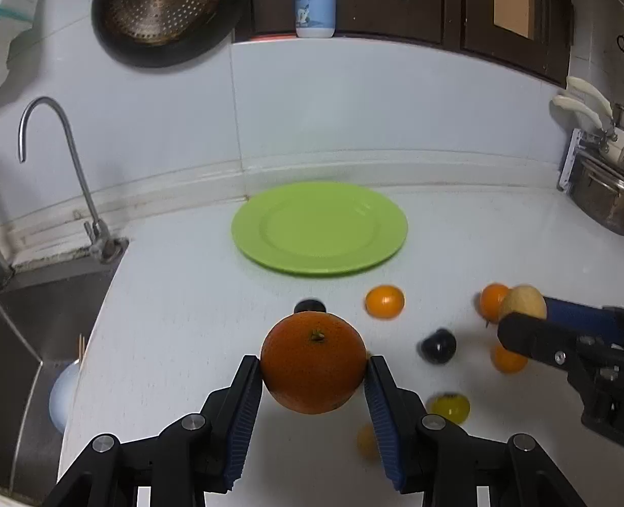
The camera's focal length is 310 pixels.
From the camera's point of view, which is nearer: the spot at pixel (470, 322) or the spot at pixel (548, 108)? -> spot at pixel (470, 322)
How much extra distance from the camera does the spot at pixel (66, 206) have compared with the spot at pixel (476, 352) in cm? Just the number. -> 18.4
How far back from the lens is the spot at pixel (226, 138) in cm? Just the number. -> 44.5
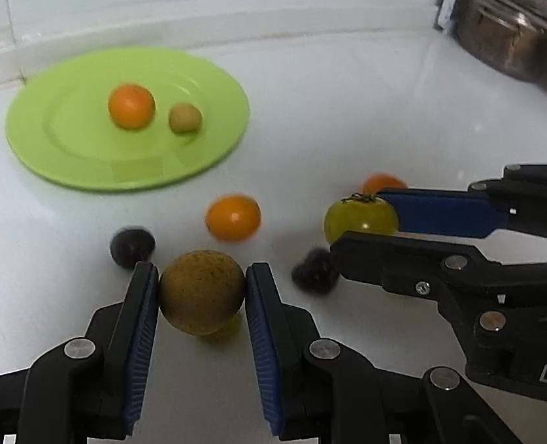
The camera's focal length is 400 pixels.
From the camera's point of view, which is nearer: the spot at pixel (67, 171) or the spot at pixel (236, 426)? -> spot at pixel (236, 426)
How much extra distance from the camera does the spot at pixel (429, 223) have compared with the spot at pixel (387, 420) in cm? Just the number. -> 8.5
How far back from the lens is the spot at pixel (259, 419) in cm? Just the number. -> 19.8
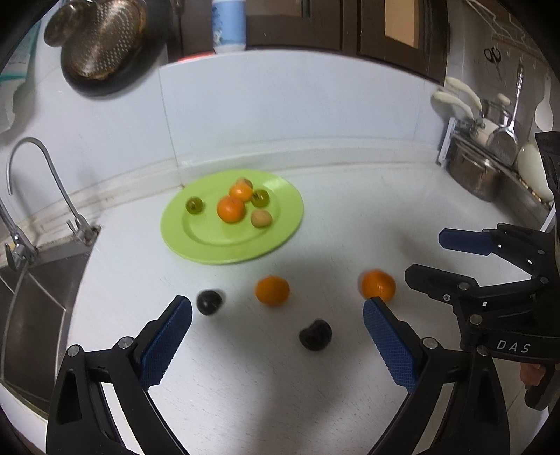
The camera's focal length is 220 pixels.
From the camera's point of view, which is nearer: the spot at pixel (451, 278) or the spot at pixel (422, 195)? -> spot at pixel (451, 278)
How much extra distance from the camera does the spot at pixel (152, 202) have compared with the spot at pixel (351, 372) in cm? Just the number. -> 20.3
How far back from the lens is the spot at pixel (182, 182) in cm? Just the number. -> 39.7
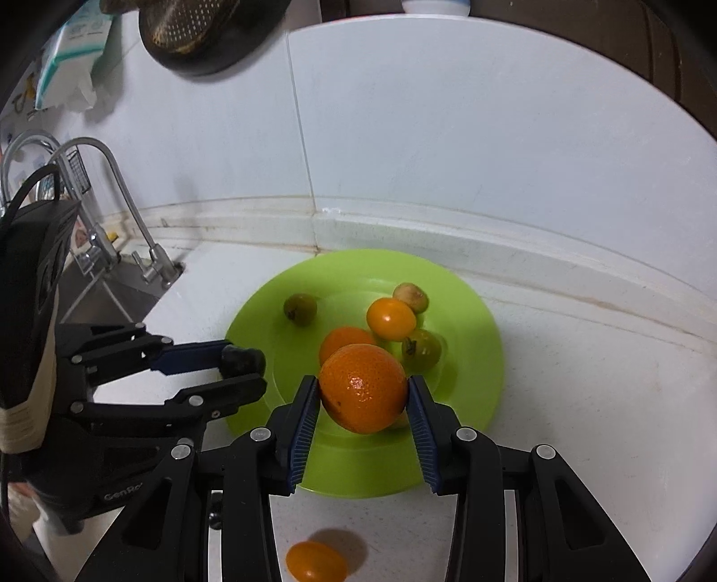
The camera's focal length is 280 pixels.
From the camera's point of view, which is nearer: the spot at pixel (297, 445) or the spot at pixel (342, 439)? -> spot at pixel (297, 445)
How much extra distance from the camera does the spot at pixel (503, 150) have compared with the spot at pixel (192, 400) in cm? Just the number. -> 7.6
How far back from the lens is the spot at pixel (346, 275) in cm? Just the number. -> 26.2
